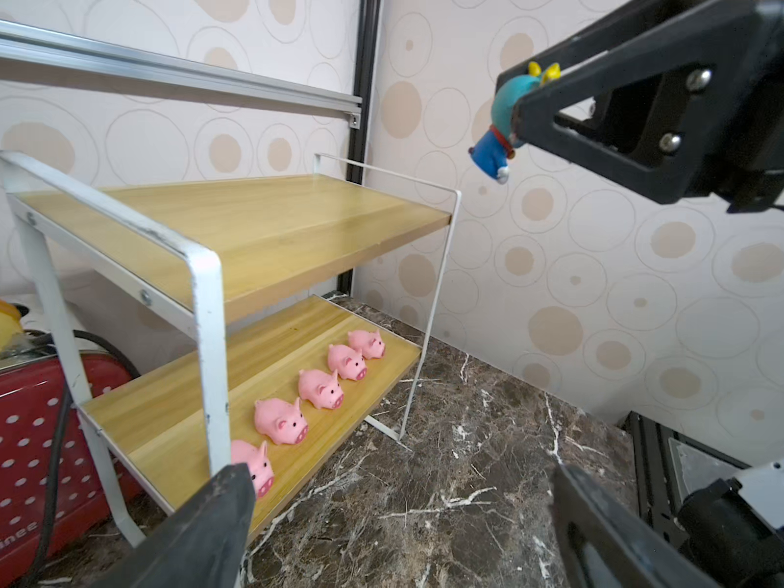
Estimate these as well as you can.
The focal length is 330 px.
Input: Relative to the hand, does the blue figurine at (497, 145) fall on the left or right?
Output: Right.
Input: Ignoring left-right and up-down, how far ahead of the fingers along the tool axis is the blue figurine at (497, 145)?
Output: 11cm.
